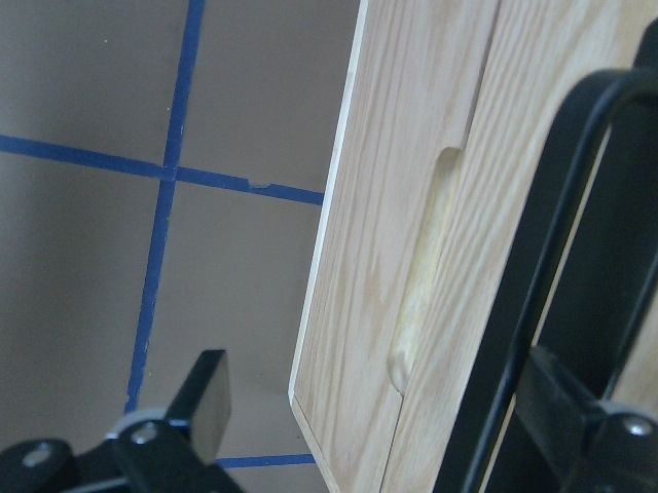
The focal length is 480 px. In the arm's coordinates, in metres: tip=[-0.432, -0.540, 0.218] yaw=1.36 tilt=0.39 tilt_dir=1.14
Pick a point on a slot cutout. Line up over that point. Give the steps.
Slot cutout: pixel (422, 267)
Where the gripper would land: (250, 220)
Gap right in the image: about 0.056 m
Gap up in the image: about 0.004 m
Image right, in the arm's axes = (cos(yaw), sin(yaw)) = (cos(1.36), sin(1.36)) = (0.209, 0.978)
Image up, in the arm's axes = (-sin(yaw), cos(yaw)) = (-0.978, 0.209)
Move = gap right * image right + gap up * image up = 0.056 * (0.209, 0.978) + 0.004 * (-0.978, 0.209) = (0.008, 0.056) m
Goal = tip + move = (-0.432, -0.540) + (0.008, 0.056) = (-0.424, -0.484) m
Distance to move = sqrt(0.008^2 + 0.056^2) = 0.057 m
Lined up to begin with (within 0.02 m)? 0.057 >= 0.02, so no
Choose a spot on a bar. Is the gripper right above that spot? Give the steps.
Bar: pixel (514, 308)
Where the gripper would land: (250, 220)
Gap right in the image: about 0.026 m
Gap up in the image: about 0.029 m (measured parallel to the ground, though from here the point appears below the landing spot)
Image right, in the arm's axes = (cos(yaw), sin(yaw)) = (cos(1.36), sin(1.36)) = (0.209, 0.978)
Image up, in the arm's axes = (-sin(yaw), cos(yaw)) = (-0.978, 0.209)
Move = gap right * image right + gap up * image up = 0.026 * (0.209, 0.978) + 0.029 * (-0.978, 0.209) = (-0.023, 0.031) m
Goal = tip + move = (-0.432, -0.540) + (-0.023, 0.031) = (-0.455, -0.509) m
Distance to move = sqrt((-0.023)^2 + 0.031^2) = 0.039 m
Lined up (within 0.02 m)? 0.039 >= 0.02, so no
